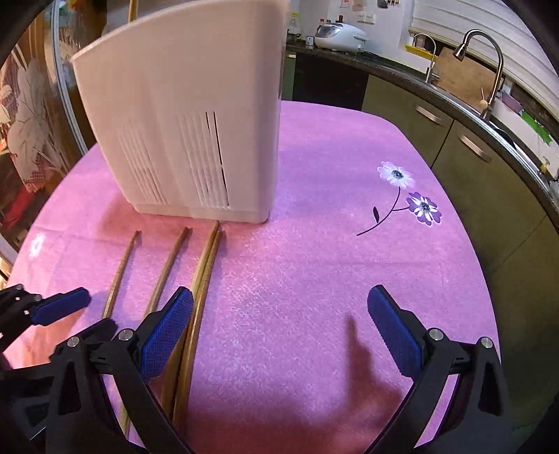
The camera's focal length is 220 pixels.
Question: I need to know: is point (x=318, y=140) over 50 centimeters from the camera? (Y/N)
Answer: N.

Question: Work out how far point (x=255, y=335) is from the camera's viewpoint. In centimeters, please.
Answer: 12 centimeters.

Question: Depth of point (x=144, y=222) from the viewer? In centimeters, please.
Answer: 17 centimeters.

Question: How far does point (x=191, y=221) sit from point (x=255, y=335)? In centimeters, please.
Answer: 11 centimeters.

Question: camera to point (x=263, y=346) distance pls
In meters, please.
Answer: 0.12 meters.

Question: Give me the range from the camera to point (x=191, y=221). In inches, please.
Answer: 7 inches.

